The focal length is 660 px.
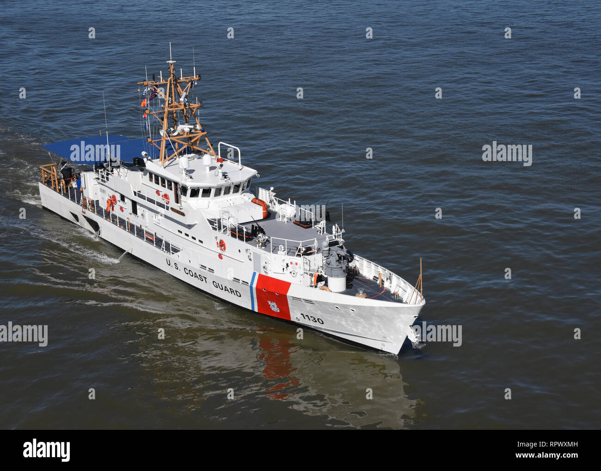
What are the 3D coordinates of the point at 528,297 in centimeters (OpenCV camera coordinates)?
(1229, 336, 3578)

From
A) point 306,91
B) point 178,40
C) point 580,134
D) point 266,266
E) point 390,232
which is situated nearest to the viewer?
point 266,266

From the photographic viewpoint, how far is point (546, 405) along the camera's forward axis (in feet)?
94.0

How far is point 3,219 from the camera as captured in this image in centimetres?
4562

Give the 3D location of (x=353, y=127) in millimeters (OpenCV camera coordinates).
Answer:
(4486, -9188, 56188)

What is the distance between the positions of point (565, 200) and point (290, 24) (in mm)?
45616

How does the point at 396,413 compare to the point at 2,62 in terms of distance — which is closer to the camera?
the point at 396,413

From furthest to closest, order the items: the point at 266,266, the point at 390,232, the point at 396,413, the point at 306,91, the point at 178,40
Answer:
1. the point at 178,40
2. the point at 306,91
3. the point at 390,232
4. the point at 266,266
5. the point at 396,413

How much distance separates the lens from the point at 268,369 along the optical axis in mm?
31594

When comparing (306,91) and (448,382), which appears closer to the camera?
(448,382)

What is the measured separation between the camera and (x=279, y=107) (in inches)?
2365

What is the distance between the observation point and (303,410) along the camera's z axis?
28922 millimetres

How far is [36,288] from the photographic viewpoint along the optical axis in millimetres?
38156

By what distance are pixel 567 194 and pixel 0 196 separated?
133 feet

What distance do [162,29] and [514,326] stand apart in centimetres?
6137

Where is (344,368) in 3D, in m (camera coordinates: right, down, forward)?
(2.08, 6.34, 31.62)

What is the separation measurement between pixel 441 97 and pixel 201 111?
71.3 feet

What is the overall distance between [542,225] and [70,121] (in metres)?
40.9

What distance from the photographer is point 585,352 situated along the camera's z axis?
104ft

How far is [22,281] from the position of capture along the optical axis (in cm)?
3859

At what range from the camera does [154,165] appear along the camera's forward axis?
38.2 metres

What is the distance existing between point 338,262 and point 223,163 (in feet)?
34.3
